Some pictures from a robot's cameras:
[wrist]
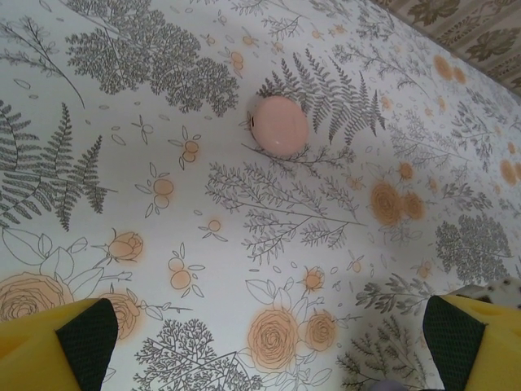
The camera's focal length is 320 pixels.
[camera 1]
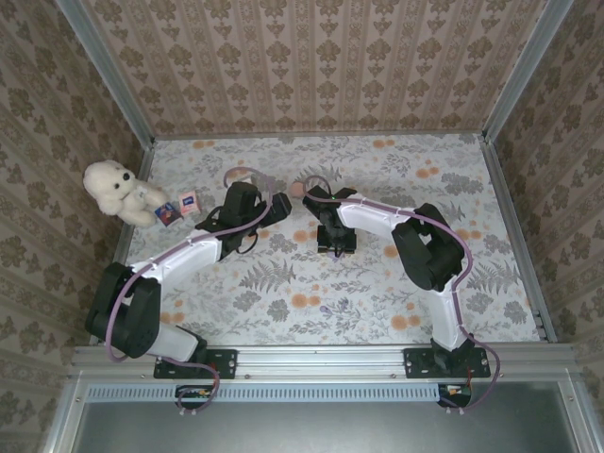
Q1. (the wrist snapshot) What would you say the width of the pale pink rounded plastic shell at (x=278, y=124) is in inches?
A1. Approx. 2.0 inches

